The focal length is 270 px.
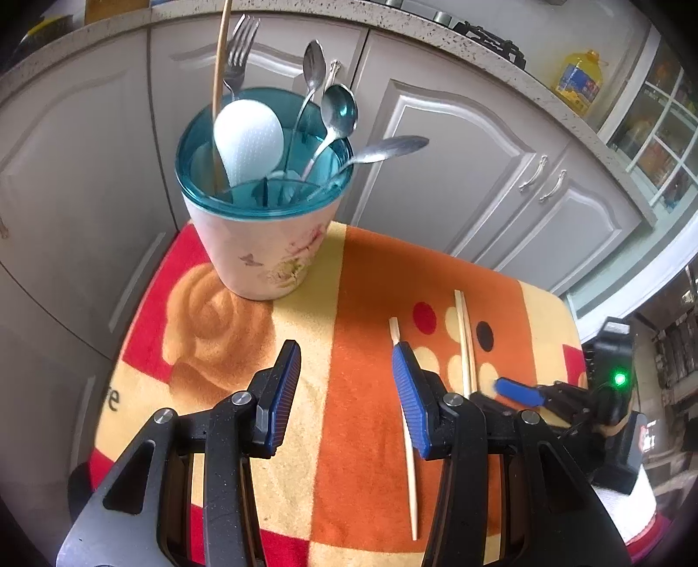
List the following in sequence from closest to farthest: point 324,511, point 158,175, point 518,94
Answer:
point 324,511, point 518,94, point 158,175

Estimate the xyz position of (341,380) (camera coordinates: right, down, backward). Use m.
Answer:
(-0.003, 0.077, -0.209)

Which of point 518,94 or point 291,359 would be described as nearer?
point 291,359

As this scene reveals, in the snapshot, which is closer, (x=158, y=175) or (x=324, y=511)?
(x=324, y=511)

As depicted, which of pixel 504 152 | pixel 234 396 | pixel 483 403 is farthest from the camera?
pixel 504 152

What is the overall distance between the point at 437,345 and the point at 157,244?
78.5cm

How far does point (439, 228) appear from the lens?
62.3 cm

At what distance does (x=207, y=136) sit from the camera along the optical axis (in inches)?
6.10

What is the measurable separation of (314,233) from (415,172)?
1.386 ft

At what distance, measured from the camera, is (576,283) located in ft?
2.387

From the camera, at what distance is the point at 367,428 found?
19.2cm

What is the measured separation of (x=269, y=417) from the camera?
0.237 feet

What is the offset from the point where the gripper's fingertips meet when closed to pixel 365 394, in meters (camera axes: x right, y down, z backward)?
(0.016, 0.055, -0.076)

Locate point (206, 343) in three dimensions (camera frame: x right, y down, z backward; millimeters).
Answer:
(-114, 48, -196)

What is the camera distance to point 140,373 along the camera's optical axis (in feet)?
0.537

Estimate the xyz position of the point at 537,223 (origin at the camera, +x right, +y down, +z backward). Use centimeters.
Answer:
(48.8, -15.5, -54.2)

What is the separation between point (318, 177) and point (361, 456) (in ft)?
0.709

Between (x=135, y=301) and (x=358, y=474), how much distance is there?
0.743m

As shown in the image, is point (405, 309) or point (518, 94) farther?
point (518, 94)

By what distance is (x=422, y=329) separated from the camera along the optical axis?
0.833ft

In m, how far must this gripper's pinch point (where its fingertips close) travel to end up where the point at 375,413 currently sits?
0.101

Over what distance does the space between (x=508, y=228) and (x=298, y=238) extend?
2.024ft

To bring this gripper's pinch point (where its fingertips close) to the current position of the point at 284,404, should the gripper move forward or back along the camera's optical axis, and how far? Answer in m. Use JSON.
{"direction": "back", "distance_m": 0.046}

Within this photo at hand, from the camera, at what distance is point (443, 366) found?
237mm

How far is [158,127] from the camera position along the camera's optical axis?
1.447 ft

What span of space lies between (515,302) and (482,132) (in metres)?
0.324

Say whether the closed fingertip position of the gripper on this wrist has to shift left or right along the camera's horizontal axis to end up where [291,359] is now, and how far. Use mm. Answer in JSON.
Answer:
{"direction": "left", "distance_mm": 22}
